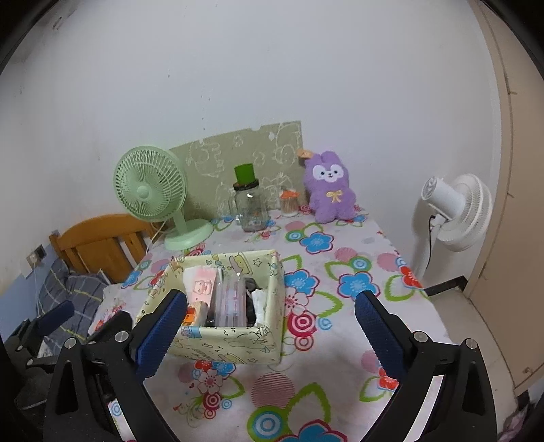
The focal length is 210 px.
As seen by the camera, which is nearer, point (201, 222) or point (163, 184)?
point (163, 184)

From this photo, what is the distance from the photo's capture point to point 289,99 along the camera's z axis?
0.541 m

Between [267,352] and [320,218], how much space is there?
0.412m

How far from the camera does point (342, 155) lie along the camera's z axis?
0.624 meters

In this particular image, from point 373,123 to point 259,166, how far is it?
0.413 metres

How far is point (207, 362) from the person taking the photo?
0.269m

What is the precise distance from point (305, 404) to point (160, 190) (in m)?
0.517

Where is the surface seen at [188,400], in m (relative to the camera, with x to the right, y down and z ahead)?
(-0.117, 0.238, 0.210)

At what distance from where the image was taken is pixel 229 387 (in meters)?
0.228

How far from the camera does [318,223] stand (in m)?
0.577

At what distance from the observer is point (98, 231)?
2.402ft

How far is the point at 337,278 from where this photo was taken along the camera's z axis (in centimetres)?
38.3

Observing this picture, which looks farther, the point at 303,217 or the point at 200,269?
the point at 303,217

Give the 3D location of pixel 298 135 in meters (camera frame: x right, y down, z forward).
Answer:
(0.085, -0.303, 0.599)

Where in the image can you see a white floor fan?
[456, 211]

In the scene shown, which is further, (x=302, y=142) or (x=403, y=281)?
(x=302, y=142)

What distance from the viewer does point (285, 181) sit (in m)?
0.675

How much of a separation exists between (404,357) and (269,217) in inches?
24.27
